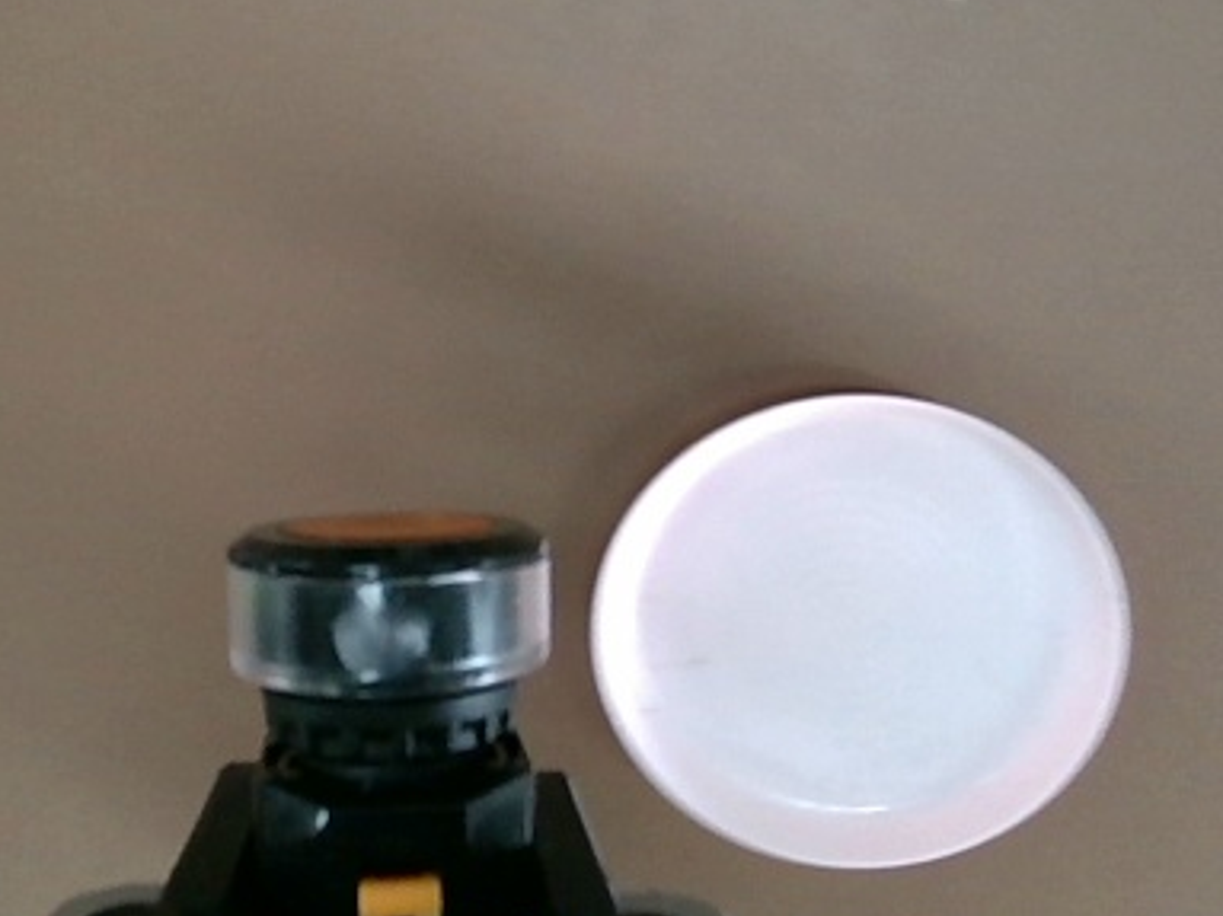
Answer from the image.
- Does the width of the pale round plate exceed 8 centimeters?
= yep
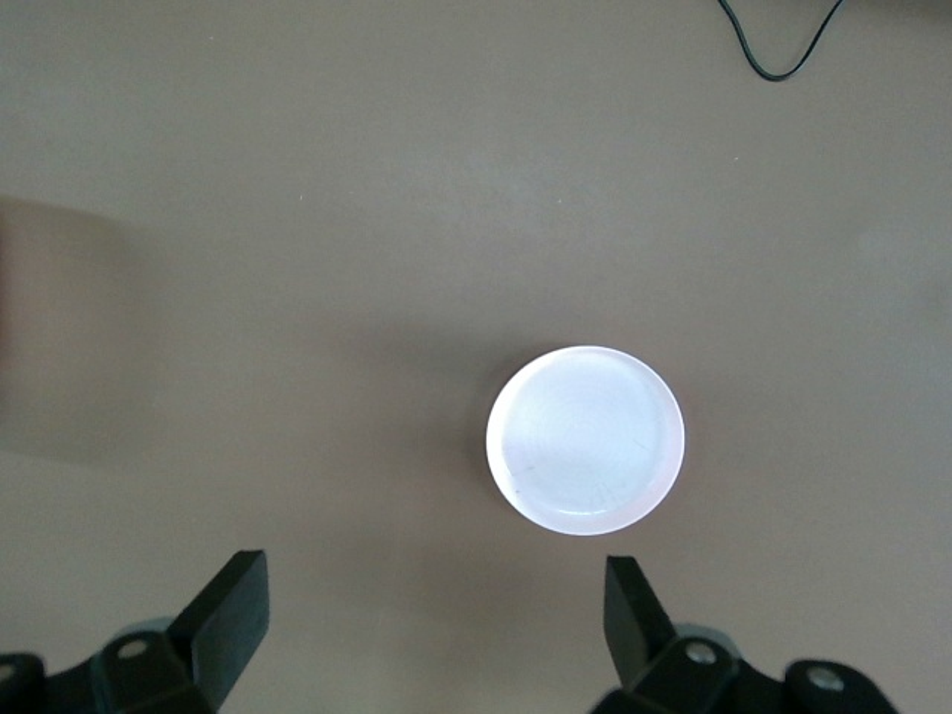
- Does the width of the white plate exceed 26 centimeters?
= nope
